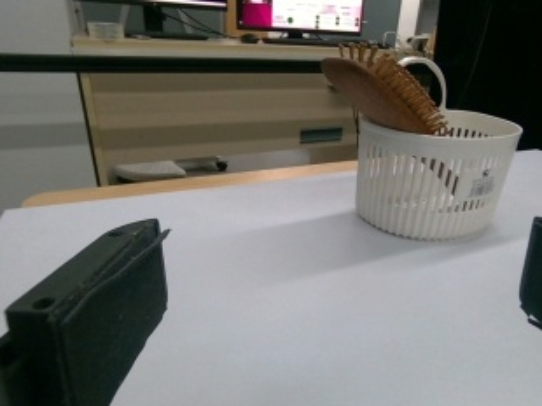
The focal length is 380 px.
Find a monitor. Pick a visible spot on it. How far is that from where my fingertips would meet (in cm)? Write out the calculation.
Where the fingertips would meet: pixel (333, 235), depth ≈ 11.4 cm
Monitor: pixel (296, 18), depth ≈ 175.1 cm
Forward = object depth - fingertip depth = 175.1 - 11.4 = 163.7 cm
Right of the fingertips ≈ -3.3 cm
Down from the fingertips ≈ -89.6 cm
Distance = √(forward² + right² + down²) = √(163.7² + (-3.3)² + (-89.6)²) = 186.6 cm
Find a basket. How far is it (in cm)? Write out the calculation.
Position in the image: (430, 177)
Edges: (361, 129), (505, 179)
Size in the image = √((505 - 361)² + (179 - 129)²) = 152 px
Actual size ≈ 14.3 cm
Depth = focal length × actual size / size in the image = 380 × 14.3 / 152 = 35.8 cm
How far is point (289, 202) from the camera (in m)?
0.430
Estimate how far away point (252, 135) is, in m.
1.559
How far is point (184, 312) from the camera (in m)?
0.253
